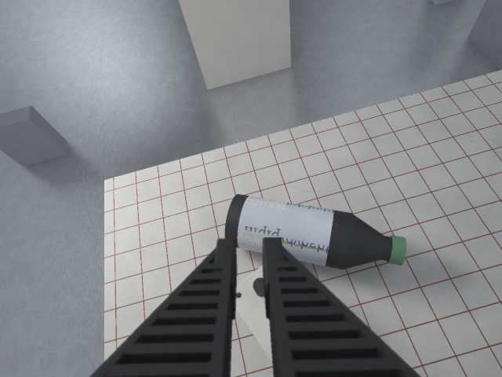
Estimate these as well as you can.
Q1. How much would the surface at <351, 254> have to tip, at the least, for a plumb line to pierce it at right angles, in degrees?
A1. 54°

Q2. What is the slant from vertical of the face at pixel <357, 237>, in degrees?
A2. 62°

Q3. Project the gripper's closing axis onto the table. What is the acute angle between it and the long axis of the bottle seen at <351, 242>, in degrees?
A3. 16°

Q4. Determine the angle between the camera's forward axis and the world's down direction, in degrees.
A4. 31°

